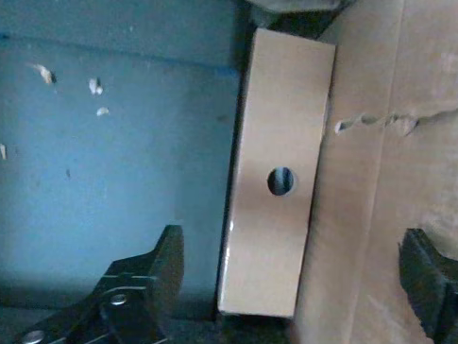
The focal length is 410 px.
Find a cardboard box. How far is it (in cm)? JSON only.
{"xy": [291, 59], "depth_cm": 25.8}
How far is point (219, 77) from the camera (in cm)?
28.1
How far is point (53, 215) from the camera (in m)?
0.285
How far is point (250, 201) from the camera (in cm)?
27.4
